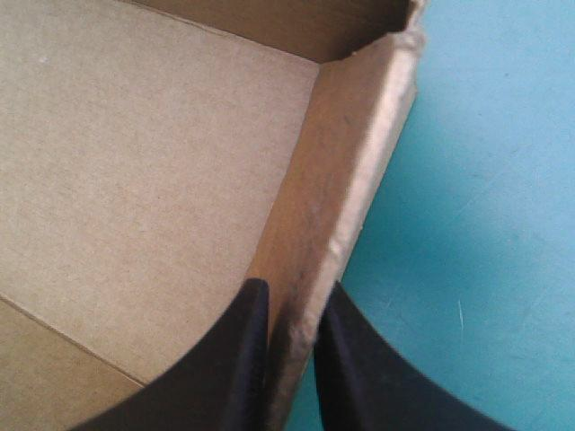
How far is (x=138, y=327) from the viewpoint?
211mm

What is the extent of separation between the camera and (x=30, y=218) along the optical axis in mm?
224

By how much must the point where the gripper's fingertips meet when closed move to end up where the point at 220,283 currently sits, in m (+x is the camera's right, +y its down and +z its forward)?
(-0.030, 0.007, 0.073)

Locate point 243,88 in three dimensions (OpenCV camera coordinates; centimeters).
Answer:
(-1.8, -4.5, 18.6)

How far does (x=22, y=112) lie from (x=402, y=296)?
0.201 metres

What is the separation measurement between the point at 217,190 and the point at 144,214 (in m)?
0.039

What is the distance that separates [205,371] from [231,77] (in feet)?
0.453

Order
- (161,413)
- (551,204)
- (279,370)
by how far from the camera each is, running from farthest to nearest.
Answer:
(551,204)
(279,370)
(161,413)

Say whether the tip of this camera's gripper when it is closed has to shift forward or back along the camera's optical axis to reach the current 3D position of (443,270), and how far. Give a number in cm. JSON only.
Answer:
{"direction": "forward", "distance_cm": 5.4}

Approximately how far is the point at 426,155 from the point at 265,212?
6.9 centimetres

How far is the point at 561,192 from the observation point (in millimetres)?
163

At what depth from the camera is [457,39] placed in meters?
0.171

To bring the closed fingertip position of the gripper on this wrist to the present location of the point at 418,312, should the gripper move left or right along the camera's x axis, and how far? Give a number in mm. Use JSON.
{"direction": "right", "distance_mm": 52}

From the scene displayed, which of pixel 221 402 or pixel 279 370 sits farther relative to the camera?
pixel 279 370

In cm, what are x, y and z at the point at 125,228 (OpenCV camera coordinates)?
(-7.5, 1.6, 20.8)

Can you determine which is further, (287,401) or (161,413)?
(287,401)

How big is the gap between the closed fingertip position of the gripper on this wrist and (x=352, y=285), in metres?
0.071

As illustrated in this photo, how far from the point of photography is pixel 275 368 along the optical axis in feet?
0.337

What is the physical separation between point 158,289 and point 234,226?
0.162ft

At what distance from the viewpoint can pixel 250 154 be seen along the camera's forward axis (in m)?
0.187

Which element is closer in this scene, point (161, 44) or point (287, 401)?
point (287, 401)

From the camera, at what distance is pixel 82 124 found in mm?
212

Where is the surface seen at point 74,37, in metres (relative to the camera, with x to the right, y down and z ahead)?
(-0.100, -0.074, 0.211)

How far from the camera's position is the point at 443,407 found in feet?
0.216

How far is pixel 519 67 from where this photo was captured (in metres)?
0.165

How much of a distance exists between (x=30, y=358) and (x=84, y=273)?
0.044 m

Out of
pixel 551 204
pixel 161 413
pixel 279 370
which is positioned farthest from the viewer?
pixel 551 204
